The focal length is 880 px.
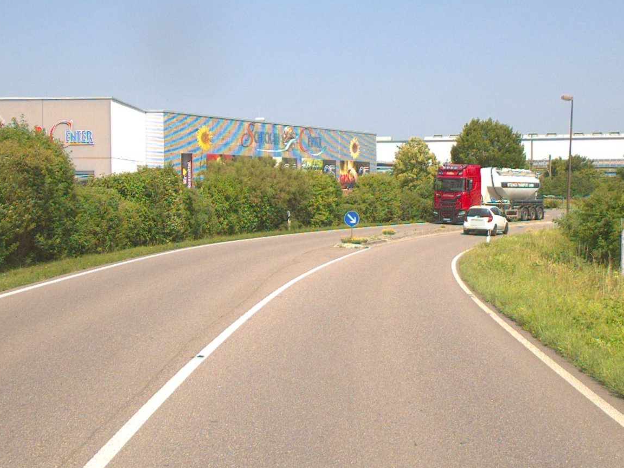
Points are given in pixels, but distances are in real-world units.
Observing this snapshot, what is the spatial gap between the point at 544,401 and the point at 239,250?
2274cm

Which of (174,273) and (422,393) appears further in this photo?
(174,273)

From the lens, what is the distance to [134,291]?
15.8 meters

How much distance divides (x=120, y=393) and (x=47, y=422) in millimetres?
927

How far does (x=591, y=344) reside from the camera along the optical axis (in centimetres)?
949

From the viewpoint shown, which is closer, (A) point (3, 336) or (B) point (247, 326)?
(A) point (3, 336)

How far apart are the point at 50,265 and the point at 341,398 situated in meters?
14.3

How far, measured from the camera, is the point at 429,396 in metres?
7.52

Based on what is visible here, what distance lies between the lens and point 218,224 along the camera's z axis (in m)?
37.5

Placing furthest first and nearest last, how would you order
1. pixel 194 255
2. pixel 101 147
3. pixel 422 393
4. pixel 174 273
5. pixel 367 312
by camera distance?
pixel 101 147
pixel 194 255
pixel 174 273
pixel 367 312
pixel 422 393

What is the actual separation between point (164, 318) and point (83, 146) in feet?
124

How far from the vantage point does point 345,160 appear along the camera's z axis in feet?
248

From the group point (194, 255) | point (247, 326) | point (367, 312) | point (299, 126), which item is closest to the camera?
point (247, 326)

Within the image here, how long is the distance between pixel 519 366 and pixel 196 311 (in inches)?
221

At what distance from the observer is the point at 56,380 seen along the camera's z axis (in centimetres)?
782

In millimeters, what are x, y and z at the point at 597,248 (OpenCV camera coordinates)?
(12808, 604, 39030)

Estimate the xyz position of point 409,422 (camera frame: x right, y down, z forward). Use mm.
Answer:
(727, 1345, 6578)

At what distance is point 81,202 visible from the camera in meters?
23.4

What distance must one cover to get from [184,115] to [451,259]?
107 ft

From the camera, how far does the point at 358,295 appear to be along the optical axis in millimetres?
16252

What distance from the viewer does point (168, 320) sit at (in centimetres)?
1202

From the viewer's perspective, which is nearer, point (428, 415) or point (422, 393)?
point (428, 415)

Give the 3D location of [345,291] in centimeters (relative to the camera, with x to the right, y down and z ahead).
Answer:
(65, 106, 1693)
